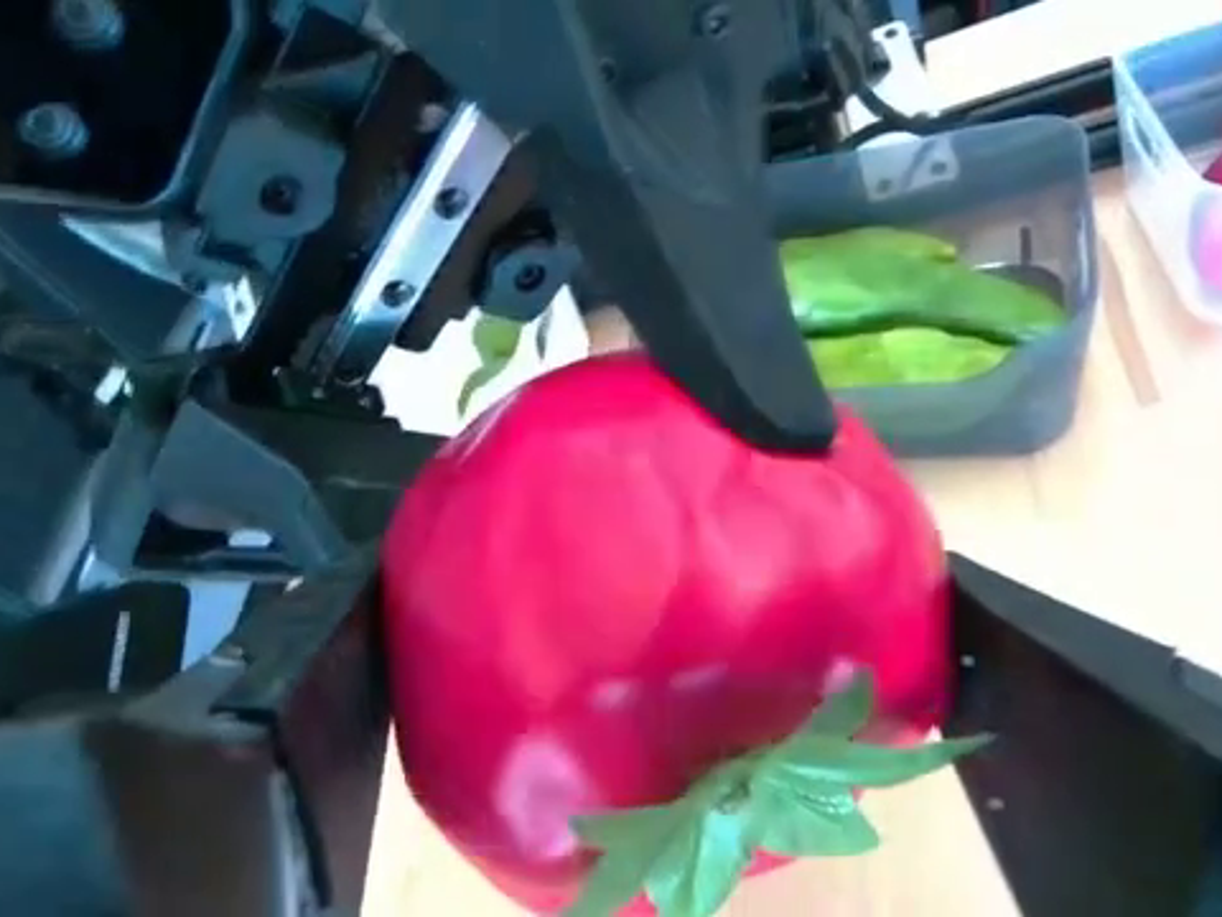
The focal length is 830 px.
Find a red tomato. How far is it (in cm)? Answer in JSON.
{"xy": [650, 576], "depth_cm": 8.4}
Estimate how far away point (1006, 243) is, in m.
0.393
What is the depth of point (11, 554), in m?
1.874
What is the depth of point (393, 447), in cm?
15.3
